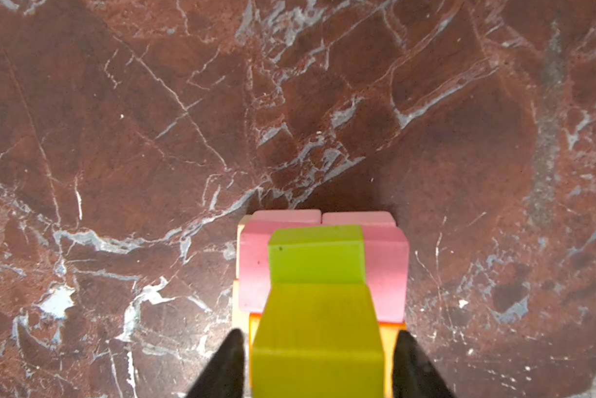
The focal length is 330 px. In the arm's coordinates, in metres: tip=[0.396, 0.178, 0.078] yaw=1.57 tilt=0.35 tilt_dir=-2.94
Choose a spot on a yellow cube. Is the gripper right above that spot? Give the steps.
Yellow cube: pixel (318, 363)
Where the gripper would land: (311, 345)
Gap right in the picture ≈ 0.003 m
Gap up in the picture ≈ 0.010 m, after correcting for the viewing angle (in raw pixels, the point is below the landing spot)
Picture right, in the arm's axes = (cos(yaw), sin(yaw)) = (cos(1.57), sin(1.57)) = (0.001, 1.000)
Picture up, in the arm's axes = (-sin(yaw), cos(yaw)) = (-1.000, 0.001)
Move = gap right × picture right + gap up × picture up = 0.003 × (0.001, 1.000) + 0.010 × (-1.000, 0.001) = (-0.010, 0.003) m
New position = tip + move = (0.396, 0.178) + (-0.010, 0.003) = (0.386, 0.181) m
Length of the move = √((-0.010)² + 0.003²) = 0.010 m
Lined up (within 0.02 m)? 0.010 < 0.02, so yes
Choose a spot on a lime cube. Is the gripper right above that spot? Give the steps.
Lime cube: pixel (315, 254)
Where the gripper would land: (311, 345)
Gap right in the picture ≈ 0.001 m
Gap up in the picture ≈ 0.022 m
Picture right, in the arm's axes = (cos(yaw), sin(yaw)) = (cos(1.57), sin(1.57)) = (0.001, 1.000)
Picture up, in the arm's axes = (-sin(yaw), cos(yaw)) = (-1.000, 0.001)
Move = gap right × picture right + gap up × picture up = 0.001 × (0.001, 1.000) + 0.022 × (-1.000, 0.001) = (-0.022, 0.001) m
New position = tip + move = (0.396, 0.178) + (-0.022, 0.001) = (0.374, 0.179) m
Length of the move = √((-0.022)² + 0.001²) = 0.022 m
Lined up (within 0.02 m)? 0.022 ≥ 0.02, so no
